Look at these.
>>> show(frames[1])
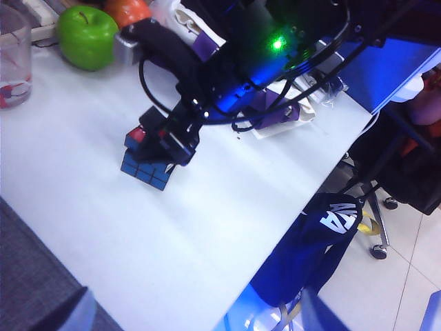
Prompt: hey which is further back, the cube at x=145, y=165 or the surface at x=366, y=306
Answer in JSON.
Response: {"answer": "surface at x=366, y=306"}

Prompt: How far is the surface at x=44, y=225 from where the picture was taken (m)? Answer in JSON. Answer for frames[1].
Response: {"answer_m": 0.309}

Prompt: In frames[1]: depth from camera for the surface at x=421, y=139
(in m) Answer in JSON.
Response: {"answer_m": 0.994}

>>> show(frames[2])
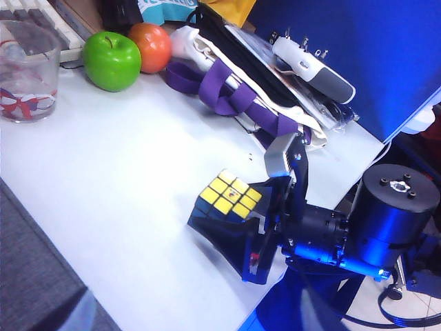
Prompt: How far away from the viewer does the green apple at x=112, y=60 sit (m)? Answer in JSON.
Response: {"answer_m": 0.429}

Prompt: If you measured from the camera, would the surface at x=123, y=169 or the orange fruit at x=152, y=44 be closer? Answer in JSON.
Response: {"answer": "surface at x=123, y=169"}

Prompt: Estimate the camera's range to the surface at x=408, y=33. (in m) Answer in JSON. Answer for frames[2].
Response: {"answer_m": 0.611}

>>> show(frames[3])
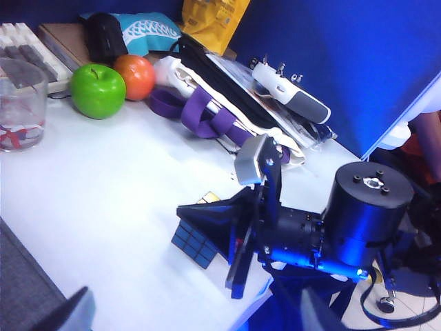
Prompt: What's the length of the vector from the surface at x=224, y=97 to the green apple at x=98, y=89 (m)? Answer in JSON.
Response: {"answer_m": 0.227}

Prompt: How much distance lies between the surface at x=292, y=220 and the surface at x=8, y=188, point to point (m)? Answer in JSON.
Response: {"answer_m": 0.322}

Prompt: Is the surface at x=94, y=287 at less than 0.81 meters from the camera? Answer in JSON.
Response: {"answer": true}

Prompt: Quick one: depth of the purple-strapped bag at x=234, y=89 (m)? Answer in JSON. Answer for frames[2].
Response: {"answer_m": 0.508}

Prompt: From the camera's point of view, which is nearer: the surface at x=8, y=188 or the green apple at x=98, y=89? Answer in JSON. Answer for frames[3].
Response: {"answer": "surface at x=8, y=188"}

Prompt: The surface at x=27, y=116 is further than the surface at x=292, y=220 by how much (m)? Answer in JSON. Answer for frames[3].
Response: {"answer_m": 0.066}

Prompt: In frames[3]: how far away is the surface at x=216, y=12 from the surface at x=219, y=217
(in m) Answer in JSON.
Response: {"answer_m": 0.524}

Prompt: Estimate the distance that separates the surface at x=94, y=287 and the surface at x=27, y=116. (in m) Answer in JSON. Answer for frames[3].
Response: {"answer_m": 0.216}

